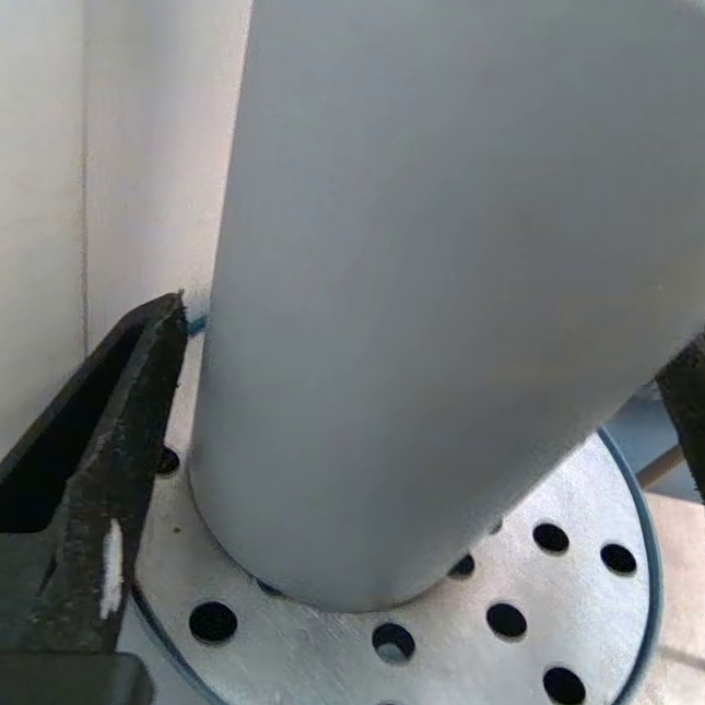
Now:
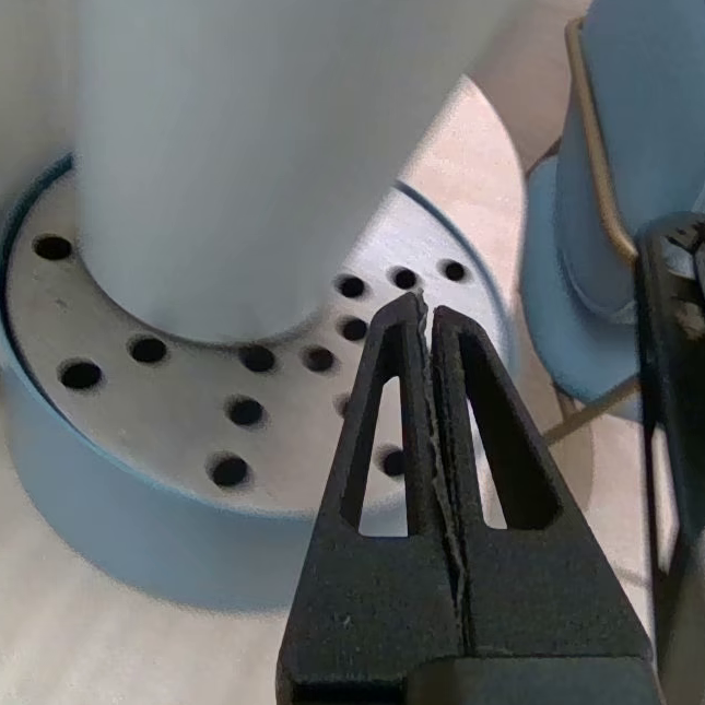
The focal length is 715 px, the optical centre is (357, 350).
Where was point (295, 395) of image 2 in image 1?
[440, 609]
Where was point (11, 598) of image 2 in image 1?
out of view
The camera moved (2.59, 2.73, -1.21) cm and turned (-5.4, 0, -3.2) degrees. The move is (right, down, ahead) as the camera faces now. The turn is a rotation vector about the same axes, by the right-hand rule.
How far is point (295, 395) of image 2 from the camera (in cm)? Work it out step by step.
In image 1: (440, 609)
Lens distortion: small
With the camera's turn undone = (440, 609) rotated by (5.4, 0, 3.2) degrees = (425, 539)
Parallax in y = 539 - 395 = 144 px
Pixels from centre = 539 - 350 = 189 px
Depth = (focal length × move down - pixels from centre × move ahead) / parallax = (715 × 2.73 - 189 × (-1.21)) / 144 = (1951.95 - (-228.69)) / 144 = 2180.64 / 144 = 15.1 cm
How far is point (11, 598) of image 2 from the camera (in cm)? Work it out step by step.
In image 1: out of view, so can't triangulate
Depth by eye ≈ 15.4 cm
